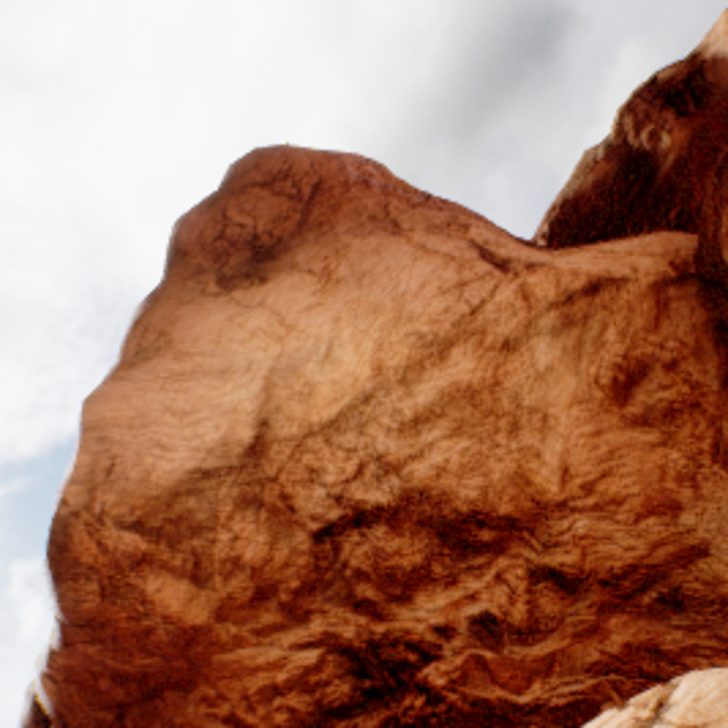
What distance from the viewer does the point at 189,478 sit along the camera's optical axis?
18754 mm

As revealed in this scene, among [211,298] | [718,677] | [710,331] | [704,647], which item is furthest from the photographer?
[211,298]

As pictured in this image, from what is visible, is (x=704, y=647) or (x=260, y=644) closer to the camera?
(x=704, y=647)

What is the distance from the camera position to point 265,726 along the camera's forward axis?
63.2 feet

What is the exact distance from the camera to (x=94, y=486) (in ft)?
61.1

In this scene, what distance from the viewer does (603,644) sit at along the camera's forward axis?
1695 cm

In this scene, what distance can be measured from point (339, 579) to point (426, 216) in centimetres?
1065

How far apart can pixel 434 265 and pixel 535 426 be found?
17.6 ft

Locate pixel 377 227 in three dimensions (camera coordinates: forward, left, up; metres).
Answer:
(23.82, -0.50, 3.40)

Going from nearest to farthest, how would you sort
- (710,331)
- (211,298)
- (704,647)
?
(704,647) → (710,331) → (211,298)

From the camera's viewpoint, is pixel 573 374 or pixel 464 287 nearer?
pixel 573 374

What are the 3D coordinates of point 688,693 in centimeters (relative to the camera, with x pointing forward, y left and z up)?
(766, -310, -316)

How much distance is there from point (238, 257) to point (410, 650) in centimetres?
1153

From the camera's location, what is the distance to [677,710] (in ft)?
24.3

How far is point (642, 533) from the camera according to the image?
16.6 m

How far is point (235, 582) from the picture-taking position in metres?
18.6

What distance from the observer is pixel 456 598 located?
17467 mm

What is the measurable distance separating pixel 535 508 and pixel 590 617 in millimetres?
2617

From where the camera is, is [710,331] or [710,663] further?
[710,331]

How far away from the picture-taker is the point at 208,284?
2305cm

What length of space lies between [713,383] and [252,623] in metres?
11.1

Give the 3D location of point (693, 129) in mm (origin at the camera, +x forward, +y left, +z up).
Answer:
(33671, -12763, 8911)

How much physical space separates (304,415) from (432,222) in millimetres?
7974
